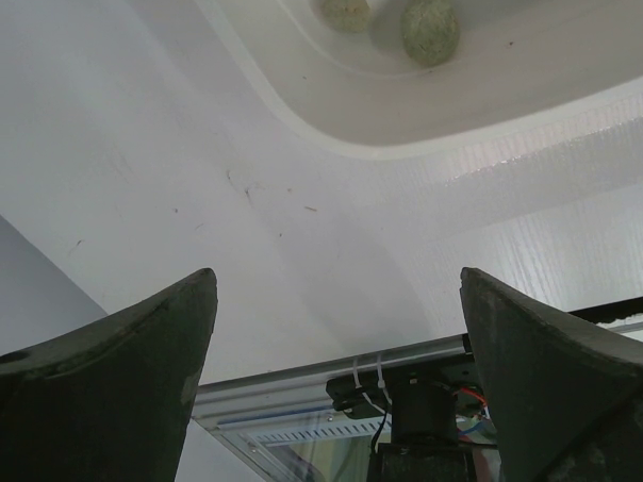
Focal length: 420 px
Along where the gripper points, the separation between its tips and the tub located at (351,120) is 8.8 centimeters.
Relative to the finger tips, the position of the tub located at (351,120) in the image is higher.
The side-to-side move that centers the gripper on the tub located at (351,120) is 0.7 centimeters right.
